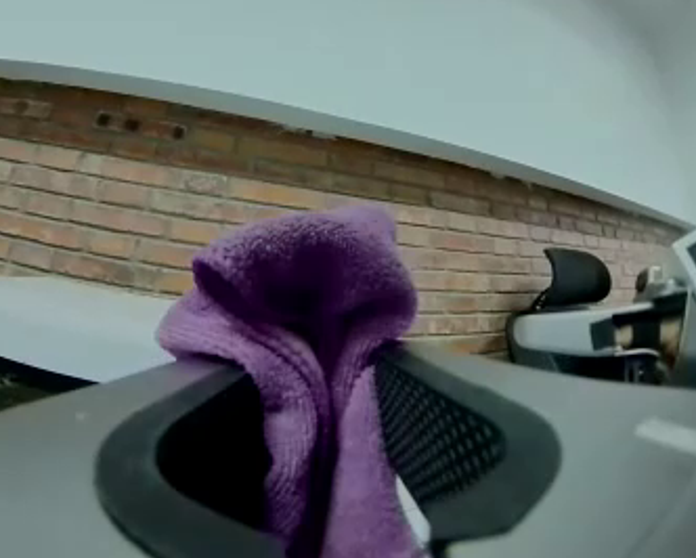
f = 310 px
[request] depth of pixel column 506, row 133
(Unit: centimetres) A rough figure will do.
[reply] 82 cm
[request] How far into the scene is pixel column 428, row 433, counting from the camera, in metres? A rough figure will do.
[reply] 0.09 m
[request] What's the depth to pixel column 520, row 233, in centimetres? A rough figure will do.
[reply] 101 cm
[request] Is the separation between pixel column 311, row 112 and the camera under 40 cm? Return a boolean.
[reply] false
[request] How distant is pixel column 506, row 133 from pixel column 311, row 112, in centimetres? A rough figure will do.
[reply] 59 cm
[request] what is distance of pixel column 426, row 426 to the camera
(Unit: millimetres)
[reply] 92 mm
